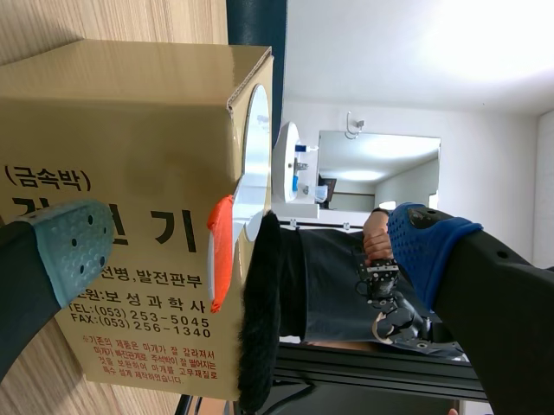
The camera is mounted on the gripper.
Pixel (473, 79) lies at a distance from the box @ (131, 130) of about 235 centimeters.
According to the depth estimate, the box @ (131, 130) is 11 centimeters from the camera.
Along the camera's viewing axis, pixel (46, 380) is 17 centimeters out.
